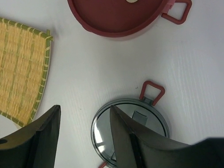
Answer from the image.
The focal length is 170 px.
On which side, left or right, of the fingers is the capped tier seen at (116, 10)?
Pretty sure it's right.
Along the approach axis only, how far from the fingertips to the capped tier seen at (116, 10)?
Still 6.2 inches.
